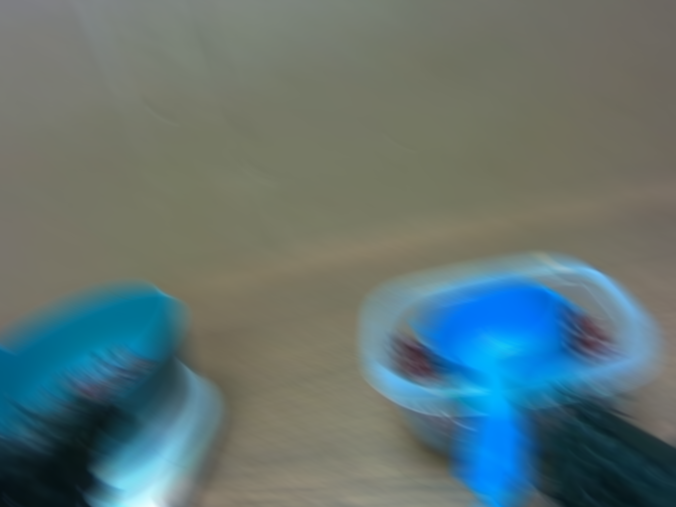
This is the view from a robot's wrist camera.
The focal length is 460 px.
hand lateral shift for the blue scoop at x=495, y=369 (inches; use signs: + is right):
3.3
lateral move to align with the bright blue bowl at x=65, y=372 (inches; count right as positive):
-9.3
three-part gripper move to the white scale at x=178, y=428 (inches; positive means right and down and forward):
(-4.6, 7.3, 6.9)
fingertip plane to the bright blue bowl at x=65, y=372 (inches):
9.5
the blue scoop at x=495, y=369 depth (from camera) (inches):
9.5
